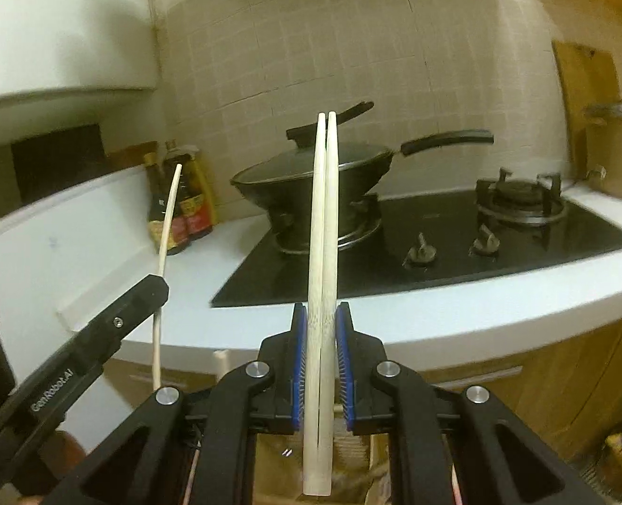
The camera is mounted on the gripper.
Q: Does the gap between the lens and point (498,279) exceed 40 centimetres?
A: nope
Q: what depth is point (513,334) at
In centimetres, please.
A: From the lens, point (513,334) is about 24.7 centimetres away.
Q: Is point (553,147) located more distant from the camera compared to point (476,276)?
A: yep
